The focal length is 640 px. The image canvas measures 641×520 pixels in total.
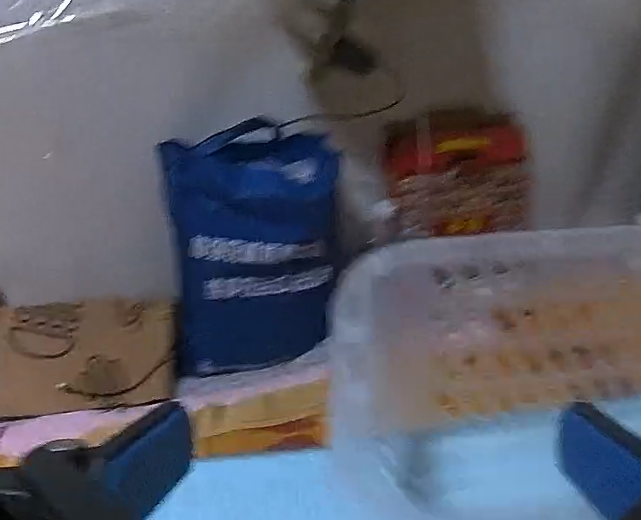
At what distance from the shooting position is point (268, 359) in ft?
3.205

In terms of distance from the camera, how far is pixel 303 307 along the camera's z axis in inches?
38.15

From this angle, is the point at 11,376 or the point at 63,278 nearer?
the point at 11,376

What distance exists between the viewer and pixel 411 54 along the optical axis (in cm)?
102.4

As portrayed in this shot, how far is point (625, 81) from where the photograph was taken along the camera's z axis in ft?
3.795

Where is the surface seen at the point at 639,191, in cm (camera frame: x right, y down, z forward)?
(70.7, -15.4, 128.7)

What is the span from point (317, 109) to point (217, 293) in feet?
1.099

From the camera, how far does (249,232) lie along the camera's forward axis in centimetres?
90.0

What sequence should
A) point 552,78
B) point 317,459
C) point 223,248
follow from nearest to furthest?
point 317,459, point 223,248, point 552,78

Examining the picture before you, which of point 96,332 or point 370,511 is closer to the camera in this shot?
point 370,511

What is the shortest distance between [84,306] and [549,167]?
0.905 meters

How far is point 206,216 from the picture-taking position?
2.942 ft

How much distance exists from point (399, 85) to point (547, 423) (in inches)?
30.65

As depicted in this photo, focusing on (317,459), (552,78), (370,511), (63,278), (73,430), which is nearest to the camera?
(370,511)

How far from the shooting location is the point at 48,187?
928 mm

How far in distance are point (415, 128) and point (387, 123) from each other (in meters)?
0.050

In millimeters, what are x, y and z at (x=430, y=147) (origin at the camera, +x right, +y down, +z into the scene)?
(186, -192, 1062)

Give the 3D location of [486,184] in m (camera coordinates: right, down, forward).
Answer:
(0.294, -0.135, 1.107)

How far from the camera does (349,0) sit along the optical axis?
919 mm

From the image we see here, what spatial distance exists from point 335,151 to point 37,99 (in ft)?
1.520

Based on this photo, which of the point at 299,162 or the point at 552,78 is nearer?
the point at 299,162

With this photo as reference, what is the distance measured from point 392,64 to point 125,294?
58.6 cm

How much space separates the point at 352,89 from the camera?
101.2cm
